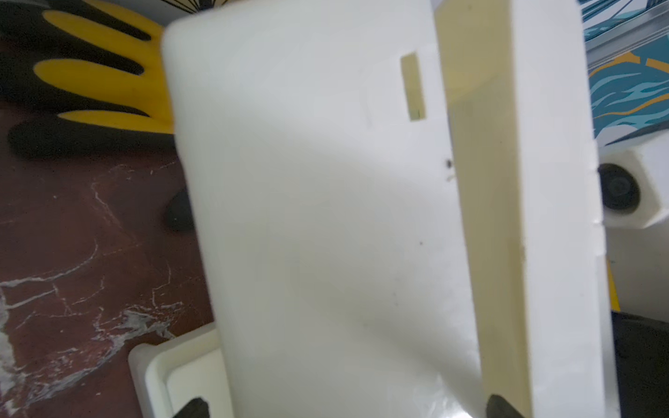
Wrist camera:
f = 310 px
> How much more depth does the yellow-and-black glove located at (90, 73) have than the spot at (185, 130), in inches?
4.6
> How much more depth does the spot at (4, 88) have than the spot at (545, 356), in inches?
3.8
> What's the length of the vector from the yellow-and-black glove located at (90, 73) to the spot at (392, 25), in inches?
7.7
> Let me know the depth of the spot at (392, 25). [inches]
3.1
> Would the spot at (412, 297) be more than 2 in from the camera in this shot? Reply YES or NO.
YES.
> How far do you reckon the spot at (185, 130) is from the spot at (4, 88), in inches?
6.9
